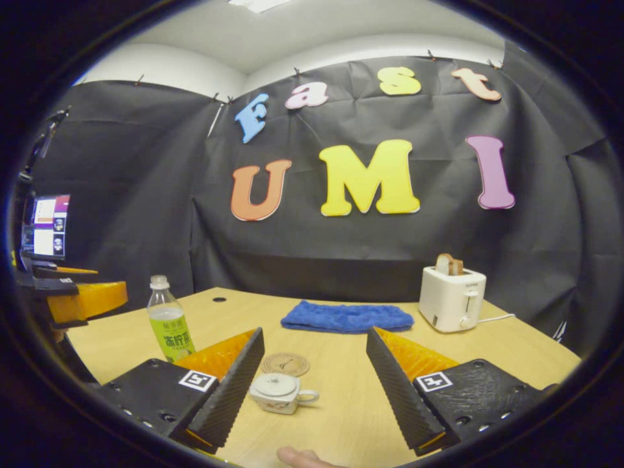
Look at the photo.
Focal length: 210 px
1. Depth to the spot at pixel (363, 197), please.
About 70.6 cm.
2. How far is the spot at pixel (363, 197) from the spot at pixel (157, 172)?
About 101.4 cm.
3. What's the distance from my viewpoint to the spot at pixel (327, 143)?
About 78.2 cm.
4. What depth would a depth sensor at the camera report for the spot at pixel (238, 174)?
About 94.1 cm.
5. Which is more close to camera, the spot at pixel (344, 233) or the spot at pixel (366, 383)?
The spot at pixel (366, 383).
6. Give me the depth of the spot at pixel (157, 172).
About 82.1 cm.
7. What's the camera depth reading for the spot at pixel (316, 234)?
About 75.3 cm.
